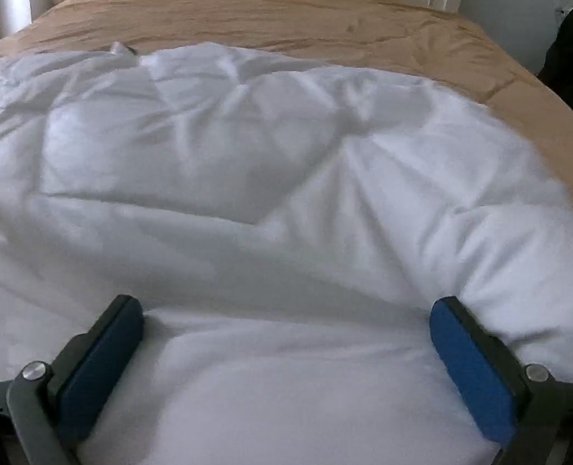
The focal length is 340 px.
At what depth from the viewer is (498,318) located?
0.10m

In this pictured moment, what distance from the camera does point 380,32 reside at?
60.4 centimetres

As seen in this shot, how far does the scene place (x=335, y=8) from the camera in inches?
29.03

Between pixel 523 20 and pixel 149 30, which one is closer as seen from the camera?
pixel 149 30

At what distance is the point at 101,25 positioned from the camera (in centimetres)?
49.7

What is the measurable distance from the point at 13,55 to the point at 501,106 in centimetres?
76.9

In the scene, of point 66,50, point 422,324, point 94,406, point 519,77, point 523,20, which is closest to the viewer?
point 94,406

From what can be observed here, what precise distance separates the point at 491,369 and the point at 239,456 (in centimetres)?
6.7

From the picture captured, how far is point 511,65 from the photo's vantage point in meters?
0.61

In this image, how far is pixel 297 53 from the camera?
40.9 cm

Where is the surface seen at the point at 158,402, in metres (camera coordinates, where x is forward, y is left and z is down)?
(0.085, 0.037, 0.050)

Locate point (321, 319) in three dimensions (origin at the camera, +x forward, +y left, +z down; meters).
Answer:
(0.117, -0.012, 0.031)

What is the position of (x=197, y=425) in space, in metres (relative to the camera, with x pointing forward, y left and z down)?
(0.081, 0.024, 0.054)

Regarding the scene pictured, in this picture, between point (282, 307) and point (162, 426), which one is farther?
point (282, 307)

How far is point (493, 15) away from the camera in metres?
1.07

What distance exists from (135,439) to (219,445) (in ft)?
0.08

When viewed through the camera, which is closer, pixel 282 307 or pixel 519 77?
pixel 282 307

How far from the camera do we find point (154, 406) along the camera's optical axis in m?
0.08

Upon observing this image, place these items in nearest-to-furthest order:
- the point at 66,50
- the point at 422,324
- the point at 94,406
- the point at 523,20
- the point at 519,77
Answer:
1. the point at 94,406
2. the point at 422,324
3. the point at 66,50
4. the point at 519,77
5. the point at 523,20

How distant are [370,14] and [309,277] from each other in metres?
0.88

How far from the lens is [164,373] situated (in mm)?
93

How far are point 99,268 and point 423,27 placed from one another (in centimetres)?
92.0
